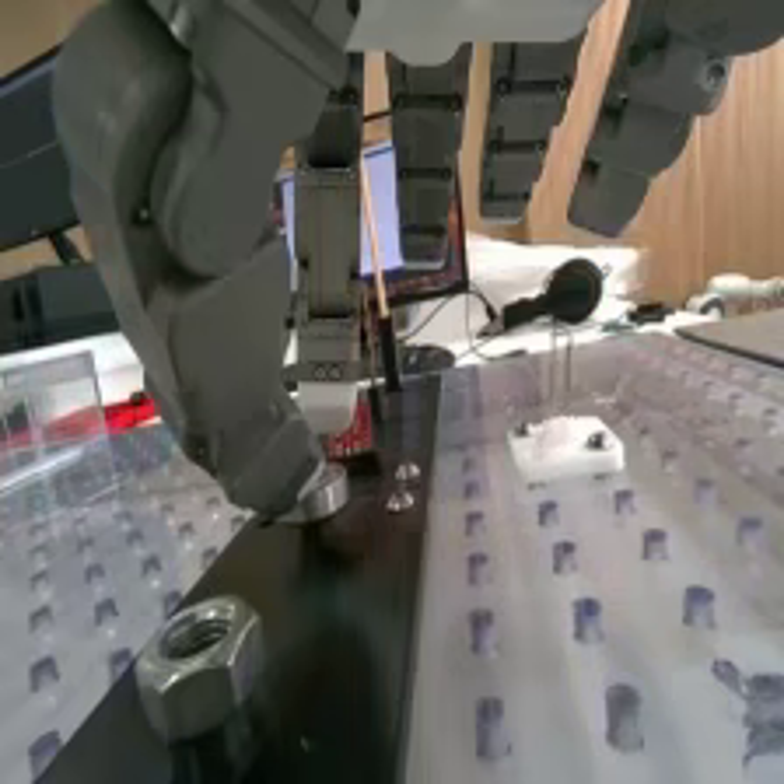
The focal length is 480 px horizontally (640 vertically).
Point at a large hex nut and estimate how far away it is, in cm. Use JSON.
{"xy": [204, 663], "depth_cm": 7.7}
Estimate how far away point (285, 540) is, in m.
0.158
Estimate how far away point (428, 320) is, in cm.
114.1
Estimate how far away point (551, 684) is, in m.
0.096
